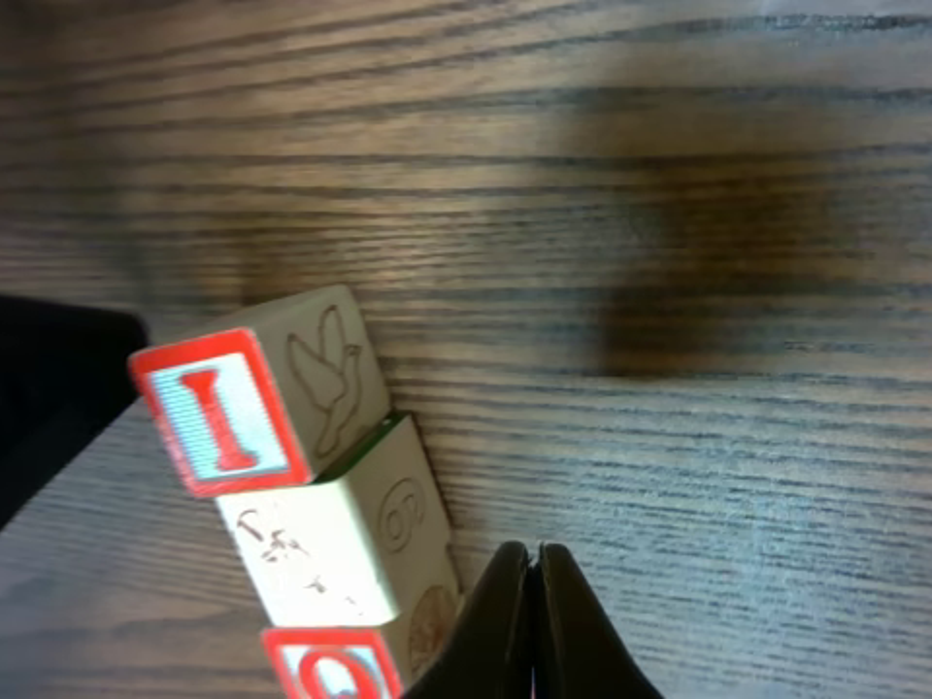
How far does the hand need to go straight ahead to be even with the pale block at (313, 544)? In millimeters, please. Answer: 17 millimeters.
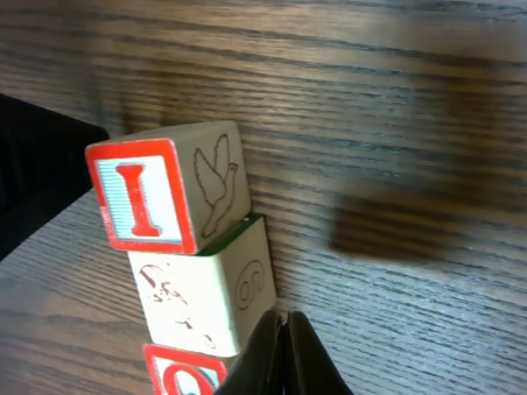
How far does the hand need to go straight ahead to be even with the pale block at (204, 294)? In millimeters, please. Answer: 7 millimeters.
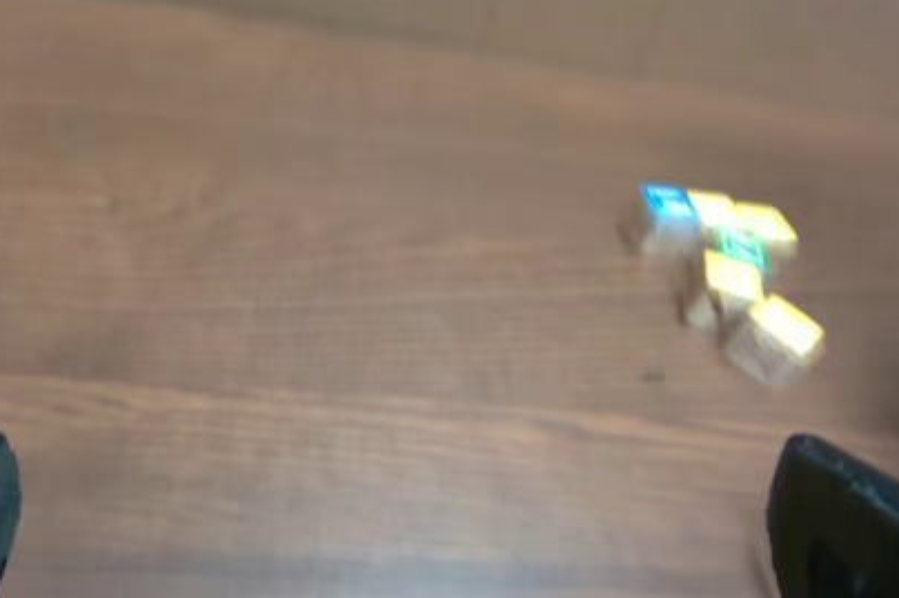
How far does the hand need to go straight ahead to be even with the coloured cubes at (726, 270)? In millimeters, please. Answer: 268 millimeters.
